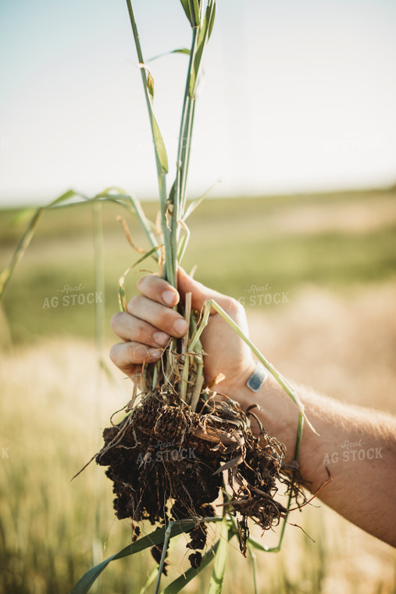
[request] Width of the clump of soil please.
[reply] roughly 15.0 cm
